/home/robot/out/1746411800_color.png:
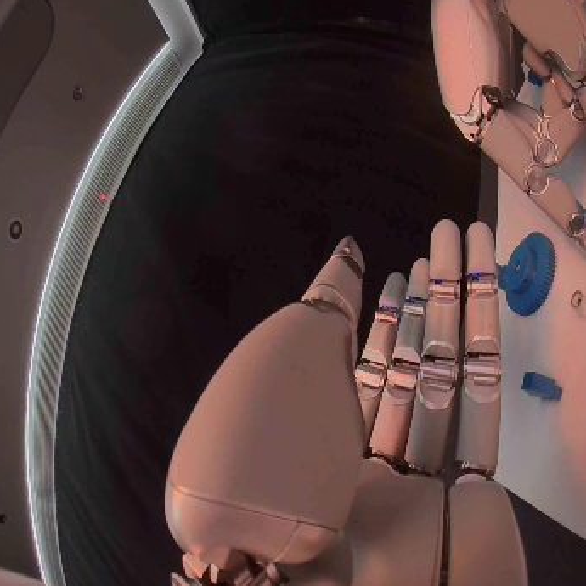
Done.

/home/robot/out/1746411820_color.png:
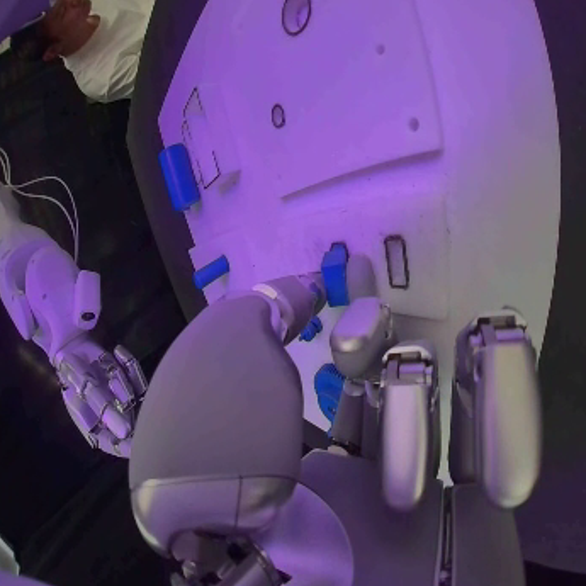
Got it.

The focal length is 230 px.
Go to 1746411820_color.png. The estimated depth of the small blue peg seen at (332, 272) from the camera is 4.9 inches.
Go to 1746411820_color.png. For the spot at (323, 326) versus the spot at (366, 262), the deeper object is the spot at (323, 326).
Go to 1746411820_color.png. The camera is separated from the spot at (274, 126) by 5.3 inches.
